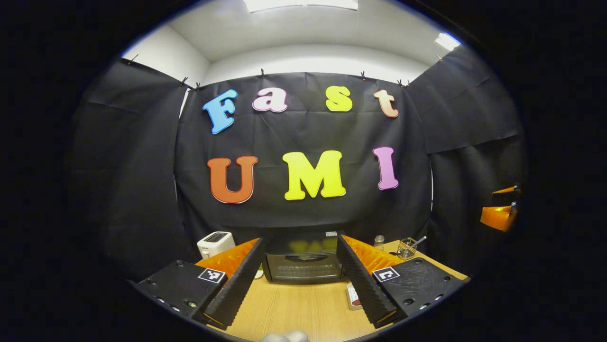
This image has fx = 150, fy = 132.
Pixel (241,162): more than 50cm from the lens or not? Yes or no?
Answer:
yes
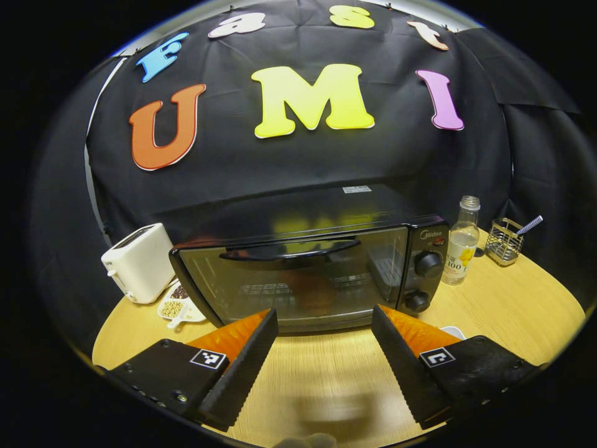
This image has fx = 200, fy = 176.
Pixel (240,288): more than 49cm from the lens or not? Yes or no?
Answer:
no
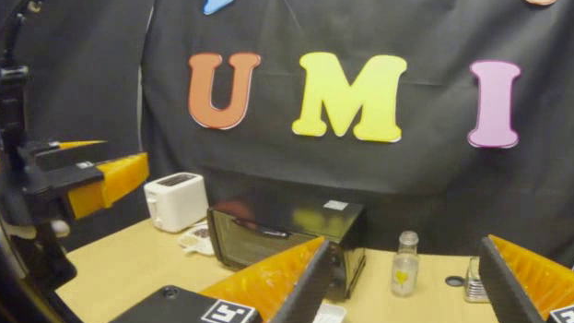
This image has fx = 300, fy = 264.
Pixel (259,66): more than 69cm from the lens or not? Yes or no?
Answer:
yes
